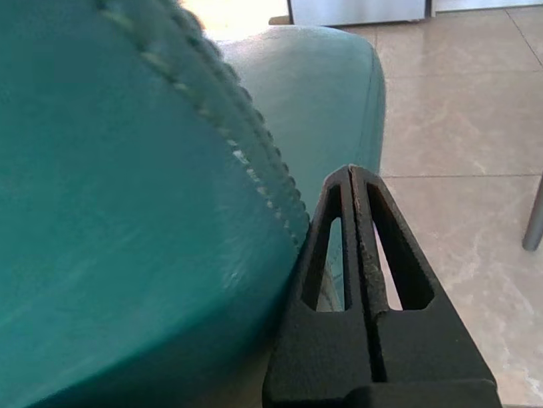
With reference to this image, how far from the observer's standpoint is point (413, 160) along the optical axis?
1190 millimetres

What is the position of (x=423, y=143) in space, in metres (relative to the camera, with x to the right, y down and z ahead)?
(0.461, -0.182, 1.242)

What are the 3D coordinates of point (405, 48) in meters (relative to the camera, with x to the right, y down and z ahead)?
(0.573, -0.660, 1.749)

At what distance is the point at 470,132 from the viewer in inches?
48.99

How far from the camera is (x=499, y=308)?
2.646 feet

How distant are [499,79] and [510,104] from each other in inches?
6.98

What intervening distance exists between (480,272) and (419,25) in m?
1.446

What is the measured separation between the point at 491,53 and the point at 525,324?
124.7cm

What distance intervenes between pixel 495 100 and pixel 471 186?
47.2cm

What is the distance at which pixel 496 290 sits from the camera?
83.5 cm

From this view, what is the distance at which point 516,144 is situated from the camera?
45.94 inches

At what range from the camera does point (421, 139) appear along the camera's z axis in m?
1.260

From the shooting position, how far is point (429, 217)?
101.8 centimetres

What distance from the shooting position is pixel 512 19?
1815 millimetres

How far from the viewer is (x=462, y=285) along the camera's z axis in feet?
2.823

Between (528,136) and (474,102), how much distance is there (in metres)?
0.241

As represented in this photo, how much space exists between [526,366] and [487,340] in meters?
0.077

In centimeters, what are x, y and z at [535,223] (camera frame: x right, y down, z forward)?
(55.6, 4.2, 84.3)
